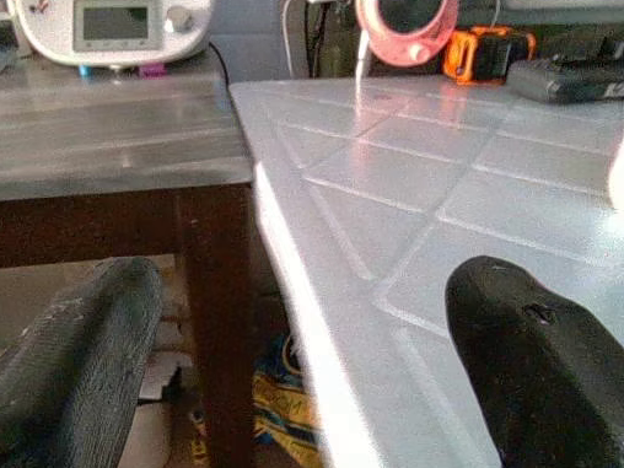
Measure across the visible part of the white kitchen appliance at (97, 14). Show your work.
Actual size ≈ 26.9 cm
Edge pixels: (16, 14), (211, 14)
Size in pixels = 211 - 16 = 195 px
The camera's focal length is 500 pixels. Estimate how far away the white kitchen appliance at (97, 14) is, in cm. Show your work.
Depth = focal length · actual size / size in pixels = 500 · 26.9 / 195 = 69.0 cm
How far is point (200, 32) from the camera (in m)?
0.700
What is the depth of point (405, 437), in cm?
16.1
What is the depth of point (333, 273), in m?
0.254
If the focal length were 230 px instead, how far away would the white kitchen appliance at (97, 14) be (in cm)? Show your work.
Depth = focal length · actual size / size in pixels = 230 · 26.9 / 195 = 31.7 cm
